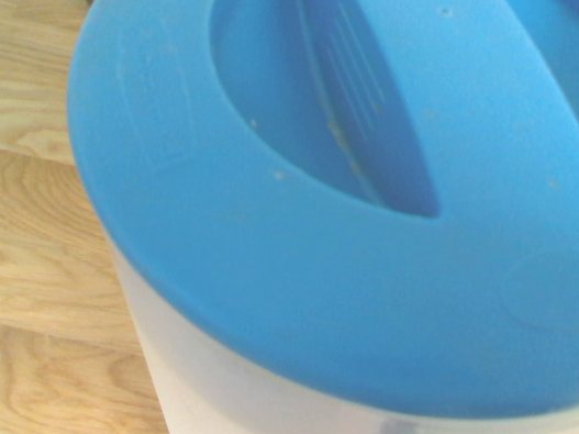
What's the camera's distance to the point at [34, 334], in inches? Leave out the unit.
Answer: 12.6
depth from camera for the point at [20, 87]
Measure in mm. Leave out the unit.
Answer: 389
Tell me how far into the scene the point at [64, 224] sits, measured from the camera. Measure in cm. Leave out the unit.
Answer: 34.9
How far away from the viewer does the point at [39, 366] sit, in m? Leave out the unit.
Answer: 0.311
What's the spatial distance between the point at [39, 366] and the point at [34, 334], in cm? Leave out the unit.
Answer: 1.6
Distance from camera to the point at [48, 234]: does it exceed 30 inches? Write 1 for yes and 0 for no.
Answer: 0
